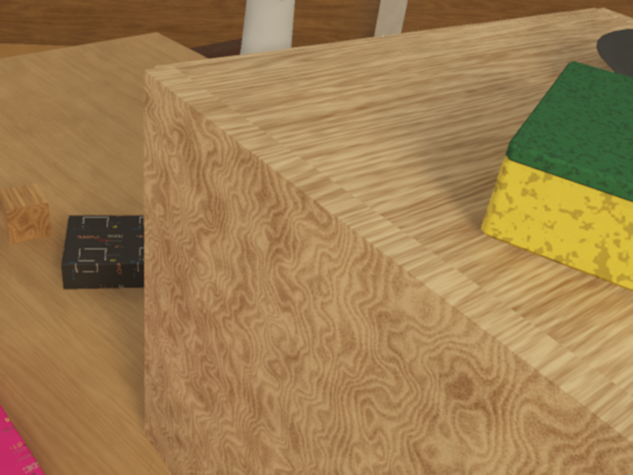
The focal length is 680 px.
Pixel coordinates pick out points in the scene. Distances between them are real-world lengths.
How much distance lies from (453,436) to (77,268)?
0.434 meters

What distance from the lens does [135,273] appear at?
596mm

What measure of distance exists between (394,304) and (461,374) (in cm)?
3.3

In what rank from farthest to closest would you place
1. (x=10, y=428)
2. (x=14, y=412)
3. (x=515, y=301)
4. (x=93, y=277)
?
(x=93, y=277) > (x=14, y=412) > (x=10, y=428) > (x=515, y=301)

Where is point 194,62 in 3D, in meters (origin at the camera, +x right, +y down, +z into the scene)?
(-0.062, -0.089, 0.347)

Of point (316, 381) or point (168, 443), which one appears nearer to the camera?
point (316, 381)

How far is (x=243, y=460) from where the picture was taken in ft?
1.183

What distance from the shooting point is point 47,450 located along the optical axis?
1.500 feet

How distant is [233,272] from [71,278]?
0.322 metres

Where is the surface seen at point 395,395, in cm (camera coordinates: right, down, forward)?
(2.8, 5.6, 24.5)

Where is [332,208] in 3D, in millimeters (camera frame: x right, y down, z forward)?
(6, -11, 248)

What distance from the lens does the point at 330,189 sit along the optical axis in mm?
259

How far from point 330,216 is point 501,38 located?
27.6 cm

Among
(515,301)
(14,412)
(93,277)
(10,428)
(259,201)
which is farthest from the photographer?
(93,277)

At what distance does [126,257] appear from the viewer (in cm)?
59.5

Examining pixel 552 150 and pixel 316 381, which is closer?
pixel 552 150

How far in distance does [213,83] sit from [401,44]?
5.65 inches

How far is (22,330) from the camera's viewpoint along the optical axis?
545 millimetres

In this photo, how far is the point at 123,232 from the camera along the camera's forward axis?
625mm

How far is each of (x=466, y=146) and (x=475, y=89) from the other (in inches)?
3.01

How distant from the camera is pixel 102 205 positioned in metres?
0.706

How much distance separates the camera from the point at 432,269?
22.5cm

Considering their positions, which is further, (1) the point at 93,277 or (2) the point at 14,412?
(1) the point at 93,277
